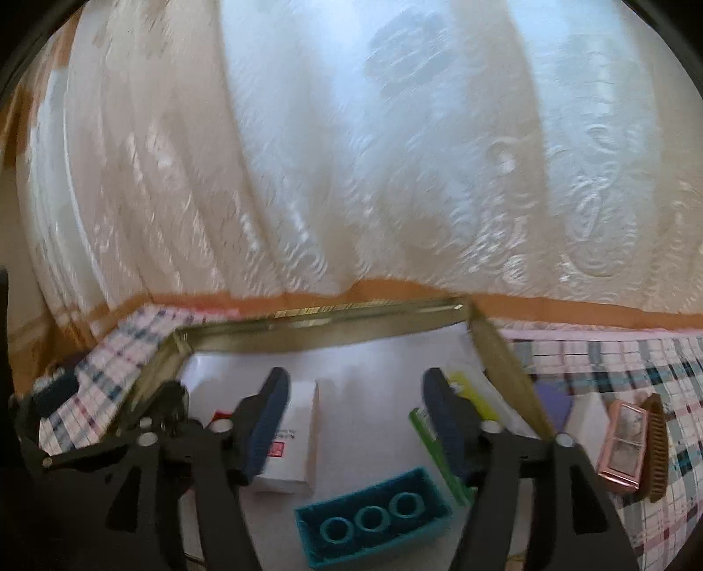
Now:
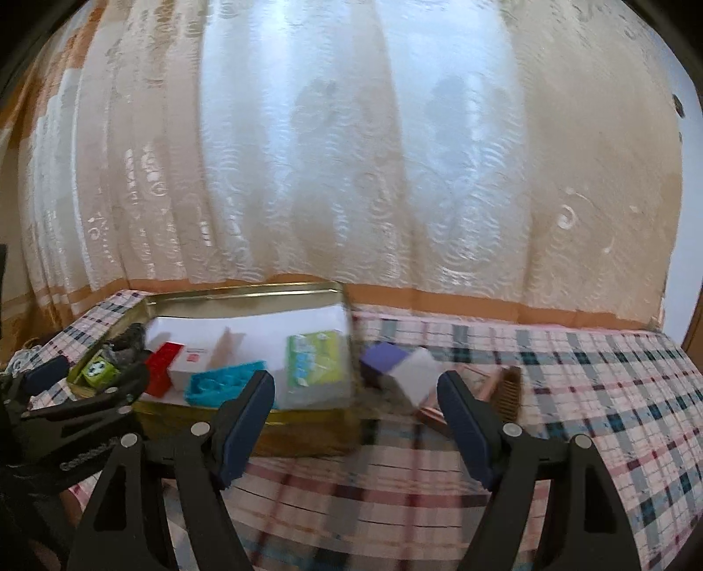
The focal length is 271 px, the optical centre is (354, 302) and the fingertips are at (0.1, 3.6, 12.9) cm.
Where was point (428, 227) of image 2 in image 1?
[566, 221]
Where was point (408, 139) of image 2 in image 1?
[543, 100]
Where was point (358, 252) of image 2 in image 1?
[482, 251]
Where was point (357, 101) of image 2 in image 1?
[480, 39]
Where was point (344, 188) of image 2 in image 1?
[463, 160]
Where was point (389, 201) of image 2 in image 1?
[529, 183]
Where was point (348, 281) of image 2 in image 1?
[463, 290]
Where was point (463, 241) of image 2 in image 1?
[603, 240]
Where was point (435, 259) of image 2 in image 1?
[570, 260]
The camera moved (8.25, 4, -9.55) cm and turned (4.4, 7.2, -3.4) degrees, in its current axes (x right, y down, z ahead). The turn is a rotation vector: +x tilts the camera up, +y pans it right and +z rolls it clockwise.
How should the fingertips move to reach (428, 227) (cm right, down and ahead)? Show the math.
Same point in image 1: (566, 221)
Lens distortion: too large to triangulate
Depth by eye ≈ 30.0 cm
Right of the camera ≈ 8.7 cm
Down from the camera ≈ -8.8 cm
Offset = (right, down, depth) − fingertips = (8.7, -8.8, 30.0) − (0.1, 3.6, 12.9) = (8.6, -12.4, 17.1) cm
Between the fingers? no
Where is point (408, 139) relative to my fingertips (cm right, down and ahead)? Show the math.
Same point in image 1: (543, 100)
Lens distortion: too large to triangulate
Depth by eye ≈ 25.7 cm
Right of the camera ≈ 6.0 cm
Down from the camera ≈ -18.2 cm
Offset = (right, down, depth) − fingertips = (6.0, -18.2, 25.7) − (0.1, 3.6, 12.9) = (5.9, -21.8, 12.8) cm
Between the fingers? no
